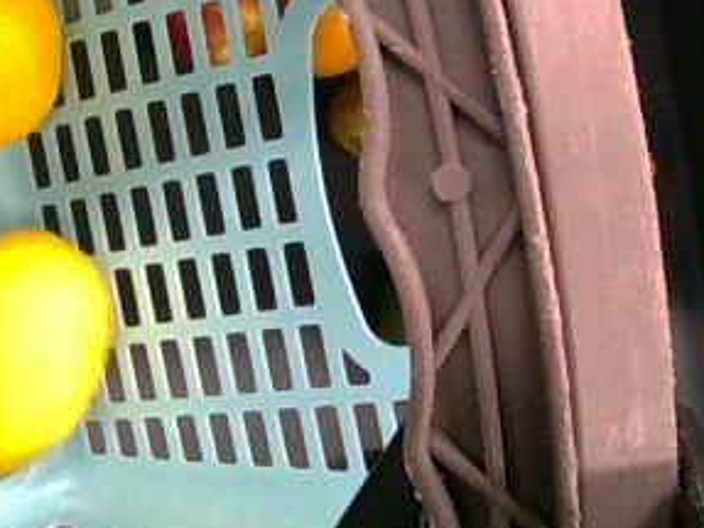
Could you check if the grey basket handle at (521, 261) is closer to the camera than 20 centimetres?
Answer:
Yep
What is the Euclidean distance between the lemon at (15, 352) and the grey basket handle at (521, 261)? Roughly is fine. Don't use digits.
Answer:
Twenty-seven centimetres
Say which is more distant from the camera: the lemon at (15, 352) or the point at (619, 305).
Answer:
The lemon at (15, 352)
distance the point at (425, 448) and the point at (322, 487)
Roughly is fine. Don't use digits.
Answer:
Twenty-five centimetres
